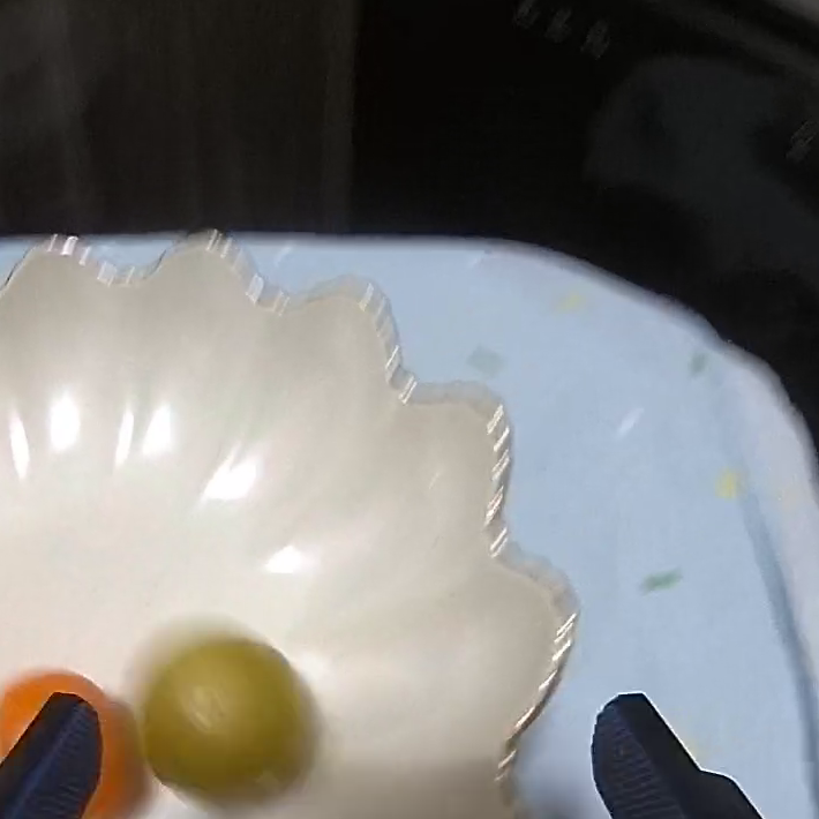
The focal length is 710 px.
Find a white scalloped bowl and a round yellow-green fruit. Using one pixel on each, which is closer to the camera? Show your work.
White scalloped bowl: at (90, 461), depth ≈ 25.5 cm
Round yellow-green fruit: at (224, 716), depth ≈ 16.9 cm
Comparison: 16.9 < 25.5
Answer: round yellow-green fruit
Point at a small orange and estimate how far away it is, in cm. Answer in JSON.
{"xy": [121, 764], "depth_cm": 17.9}
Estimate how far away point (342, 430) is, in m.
0.227
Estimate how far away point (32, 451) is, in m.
0.253
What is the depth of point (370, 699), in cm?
20.2
